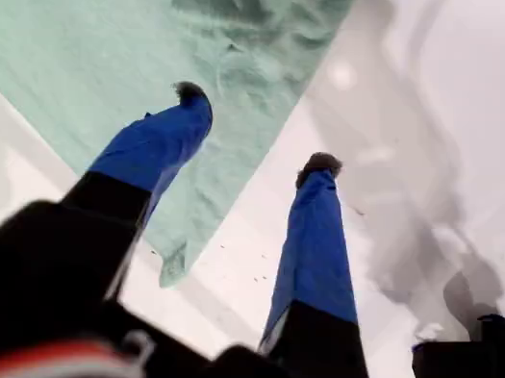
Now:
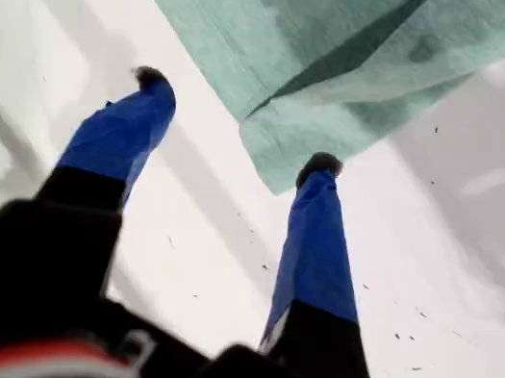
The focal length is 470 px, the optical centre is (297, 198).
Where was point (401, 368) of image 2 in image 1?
[251, 287]
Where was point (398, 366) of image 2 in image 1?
[249, 286]
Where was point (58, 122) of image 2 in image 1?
out of view
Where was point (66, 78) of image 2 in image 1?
out of view
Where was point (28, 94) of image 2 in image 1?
out of view
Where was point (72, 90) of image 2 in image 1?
out of view
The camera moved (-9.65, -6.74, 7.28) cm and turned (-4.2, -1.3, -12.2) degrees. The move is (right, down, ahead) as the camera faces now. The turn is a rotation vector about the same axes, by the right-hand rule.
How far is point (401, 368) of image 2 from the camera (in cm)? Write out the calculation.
In image 1: (251, 287)
Lens distortion: small
With the camera's turn undone = (251, 287) rotated by (4.2, 1.3, 12.2) degrees = (248, 241)
Parallax in x = 248 − 401 = -153 px
Pixels from centre = 248 − 297 = -49 px
Depth = (focal length × move right − pixels from centre × move ahead) / parallax = (470 × (-9.65) − (-49) × 7.28) / (-153) = (-4535.5 − (-356.72)) / (-153) = -4178.78 / (-153) = 27.3 cm
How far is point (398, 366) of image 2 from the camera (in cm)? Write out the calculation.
In image 1: (249, 286)
Lens distortion: small
With the camera's turn undone = (249, 286) rotated by (4.2, 1.3, 12.2) degrees = (246, 240)
Parallax in x = 246 − 398 = -152 px
Pixels from centre = 246 − 297 = -51 px
Depth = (focal length × move right − pixels from centre × move ahead) / parallax = (470 × (-9.65) − (-51) × 7.28) / (-152) = (-4535.5 − (-371.28)) / (-152) = -4164.22 / (-152) = 27.4 cm
